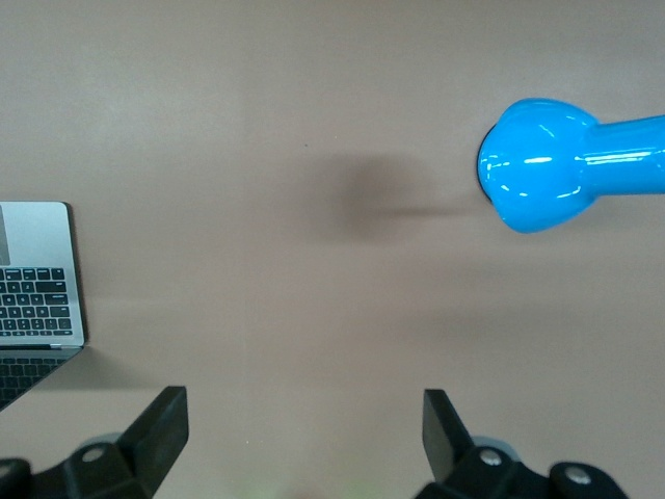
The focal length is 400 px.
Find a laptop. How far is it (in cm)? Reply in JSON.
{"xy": [43, 327], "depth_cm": 57.4}
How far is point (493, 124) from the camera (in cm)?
55.5
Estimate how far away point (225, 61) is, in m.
0.525
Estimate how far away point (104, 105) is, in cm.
52.8
